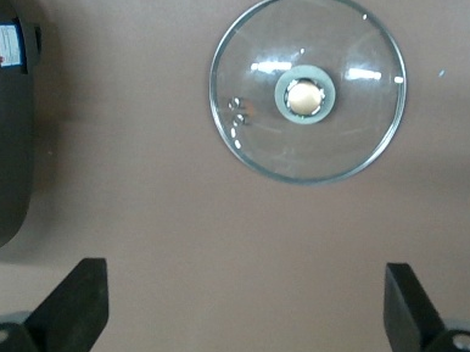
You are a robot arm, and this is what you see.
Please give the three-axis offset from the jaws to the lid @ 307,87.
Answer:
Right: 4.4 cm; up: 5.5 cm; forward: 37.3 cm.
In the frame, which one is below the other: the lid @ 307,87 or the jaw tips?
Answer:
The jaw tips.
